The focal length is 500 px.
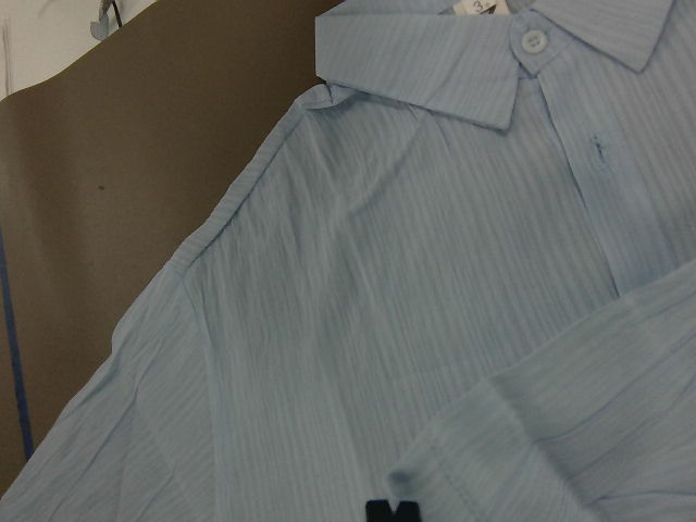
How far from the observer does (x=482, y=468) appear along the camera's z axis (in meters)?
0.206

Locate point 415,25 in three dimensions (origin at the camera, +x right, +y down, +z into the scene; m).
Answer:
(0.038, -0.134, 0.287)

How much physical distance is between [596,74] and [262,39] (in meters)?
0.205

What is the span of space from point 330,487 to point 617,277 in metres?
0.184

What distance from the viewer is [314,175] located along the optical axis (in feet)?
0.999

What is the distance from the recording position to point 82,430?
0.357 metres

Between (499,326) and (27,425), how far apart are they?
35.7 cm

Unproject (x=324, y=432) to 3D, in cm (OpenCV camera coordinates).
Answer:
(-1.4, 9.7, 28.2)

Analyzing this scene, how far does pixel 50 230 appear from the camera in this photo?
1.298 feet

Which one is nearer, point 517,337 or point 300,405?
point 517,337

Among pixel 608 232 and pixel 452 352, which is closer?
pixel 608 232

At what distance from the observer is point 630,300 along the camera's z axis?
0.733 feet

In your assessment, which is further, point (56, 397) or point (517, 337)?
point (56, 397)

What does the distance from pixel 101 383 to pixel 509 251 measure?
0.951 ft

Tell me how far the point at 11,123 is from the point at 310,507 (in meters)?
0.402

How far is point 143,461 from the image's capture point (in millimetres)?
332

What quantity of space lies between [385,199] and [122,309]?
20.6 cm

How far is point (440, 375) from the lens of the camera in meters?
0.259

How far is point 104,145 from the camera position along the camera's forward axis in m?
0.382

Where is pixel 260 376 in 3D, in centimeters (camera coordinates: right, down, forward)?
(-5.4, 7.1, 30.4)

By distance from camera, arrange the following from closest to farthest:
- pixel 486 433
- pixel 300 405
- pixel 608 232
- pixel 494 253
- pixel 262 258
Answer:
pixel 486 433 → pixel 608 232 → pixel 494 253 → pixel 300 405 → pixel 262 258

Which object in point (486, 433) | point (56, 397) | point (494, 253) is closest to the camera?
point (486, 433)

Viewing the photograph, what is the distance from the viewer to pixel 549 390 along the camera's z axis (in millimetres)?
220
